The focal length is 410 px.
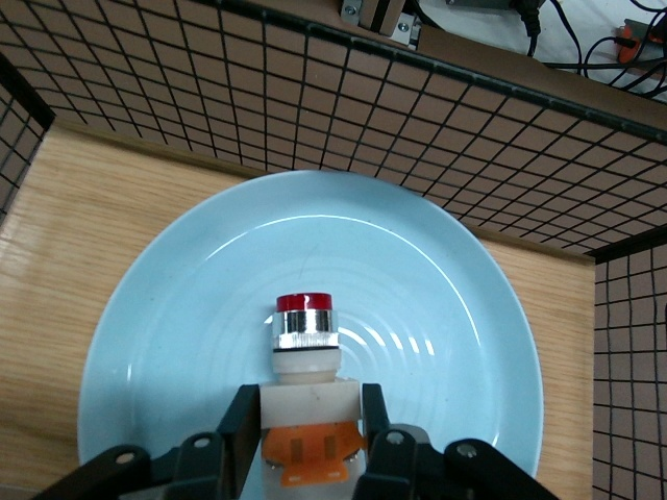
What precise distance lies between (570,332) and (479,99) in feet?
1.014

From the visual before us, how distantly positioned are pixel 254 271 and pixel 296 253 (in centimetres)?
2.0

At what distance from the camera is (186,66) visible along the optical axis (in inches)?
15.11

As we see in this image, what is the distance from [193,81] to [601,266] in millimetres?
369

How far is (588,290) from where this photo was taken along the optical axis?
0.706 feet

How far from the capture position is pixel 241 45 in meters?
0.399

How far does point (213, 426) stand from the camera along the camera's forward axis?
164 mm

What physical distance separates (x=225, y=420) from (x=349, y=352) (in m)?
0.064

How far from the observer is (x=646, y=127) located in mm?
128

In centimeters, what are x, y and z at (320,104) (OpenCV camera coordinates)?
(-1.6, -14.8, 39.8)

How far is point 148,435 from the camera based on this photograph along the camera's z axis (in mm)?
155

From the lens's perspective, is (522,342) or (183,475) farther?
(522,342)

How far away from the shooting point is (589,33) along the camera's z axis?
0.493 m

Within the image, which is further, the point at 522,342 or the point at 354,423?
the point at 522,342

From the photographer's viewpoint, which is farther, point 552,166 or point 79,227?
point 552,166

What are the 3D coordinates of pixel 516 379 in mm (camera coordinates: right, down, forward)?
(81, 56, 181)

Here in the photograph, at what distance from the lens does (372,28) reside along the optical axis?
0.419m
